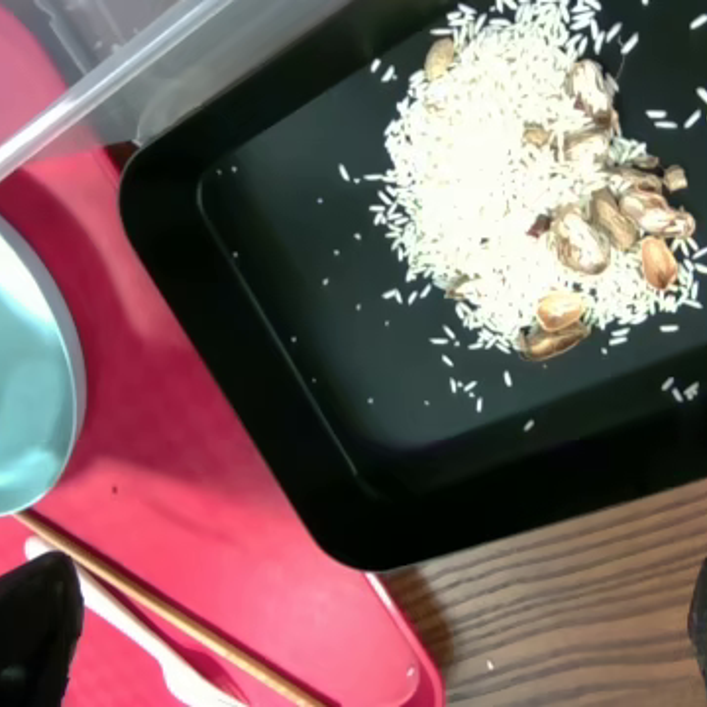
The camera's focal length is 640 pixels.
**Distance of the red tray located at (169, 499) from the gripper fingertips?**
10.1 inches

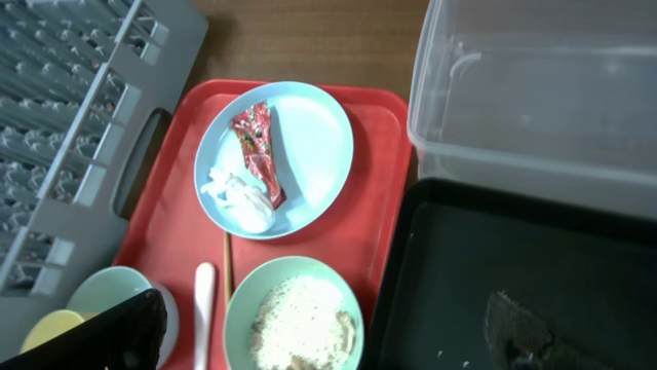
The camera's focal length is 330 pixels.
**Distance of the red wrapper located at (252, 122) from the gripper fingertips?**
12.9 inches

